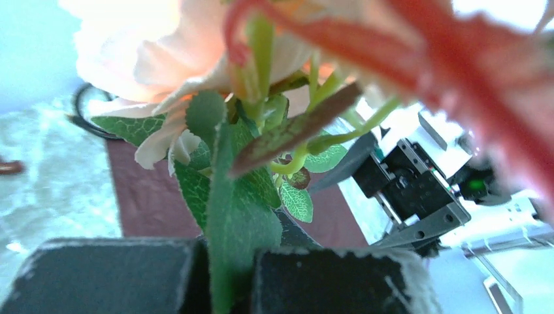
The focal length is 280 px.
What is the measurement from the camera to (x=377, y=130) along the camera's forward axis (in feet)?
1.05

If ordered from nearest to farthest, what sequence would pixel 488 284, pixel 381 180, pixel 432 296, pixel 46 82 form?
pixel 432 296, pixel 381 180, pixel 46 82, pixel 488 284

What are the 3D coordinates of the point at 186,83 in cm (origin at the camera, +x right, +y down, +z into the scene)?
(-2.6, -2.2, 8.1)

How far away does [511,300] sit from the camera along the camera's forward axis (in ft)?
3.09

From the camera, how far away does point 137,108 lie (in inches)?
3.54

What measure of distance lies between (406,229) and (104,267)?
1.027 feet

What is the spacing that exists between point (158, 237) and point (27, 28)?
14.42 inches

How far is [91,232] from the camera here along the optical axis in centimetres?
44.8

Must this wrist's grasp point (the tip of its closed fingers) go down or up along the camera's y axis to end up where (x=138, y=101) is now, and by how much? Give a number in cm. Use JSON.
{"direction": "up", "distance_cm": 3.5}

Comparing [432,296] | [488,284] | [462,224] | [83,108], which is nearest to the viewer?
[432,296]

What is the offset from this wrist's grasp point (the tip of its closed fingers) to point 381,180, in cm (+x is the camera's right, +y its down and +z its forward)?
(13.4, 0.8, 19.1)

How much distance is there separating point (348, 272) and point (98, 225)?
0.53m

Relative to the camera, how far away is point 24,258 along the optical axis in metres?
0.39

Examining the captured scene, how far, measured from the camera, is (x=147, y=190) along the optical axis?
52.2 cm

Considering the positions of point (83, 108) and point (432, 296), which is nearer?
point (432, 296)

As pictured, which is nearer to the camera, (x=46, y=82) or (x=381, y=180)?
(x=381, y=180)

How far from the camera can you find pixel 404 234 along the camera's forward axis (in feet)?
0.97

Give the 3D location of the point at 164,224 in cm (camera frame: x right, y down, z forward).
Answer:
(-20.1, 11.8, 50.9)

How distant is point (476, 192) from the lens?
0.37m

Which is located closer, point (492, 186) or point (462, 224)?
point (462, 224)

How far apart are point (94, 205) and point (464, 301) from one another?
991mm

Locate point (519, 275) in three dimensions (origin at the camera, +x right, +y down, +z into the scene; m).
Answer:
(0.831, 0.399, 0.952)

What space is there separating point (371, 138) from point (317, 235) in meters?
0.40

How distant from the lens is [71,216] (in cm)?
44.4

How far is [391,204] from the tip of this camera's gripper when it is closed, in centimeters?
24.7

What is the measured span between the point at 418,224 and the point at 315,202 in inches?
16.94

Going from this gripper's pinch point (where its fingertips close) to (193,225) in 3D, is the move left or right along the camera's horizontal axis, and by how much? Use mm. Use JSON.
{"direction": "left", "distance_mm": 152}
